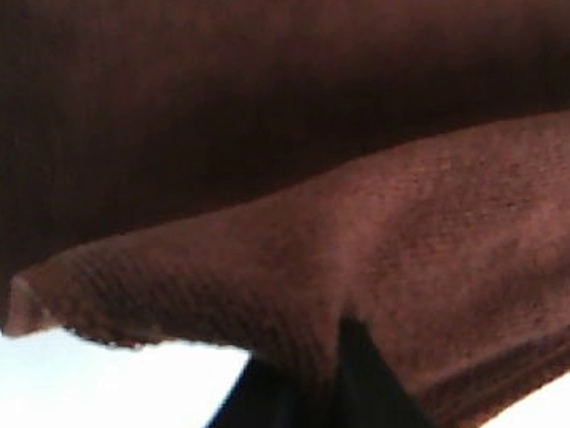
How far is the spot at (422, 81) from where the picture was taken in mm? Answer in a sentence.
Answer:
Measured from the camera, the spot at (422, 81) is 219 millimetres away.
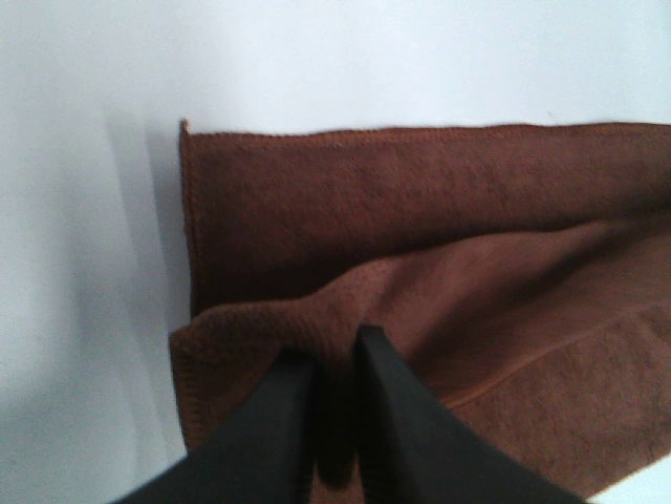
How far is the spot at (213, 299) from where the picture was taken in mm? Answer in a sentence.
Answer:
Measured from the camera, the spot at (213, 299) is 161 millimetres away.
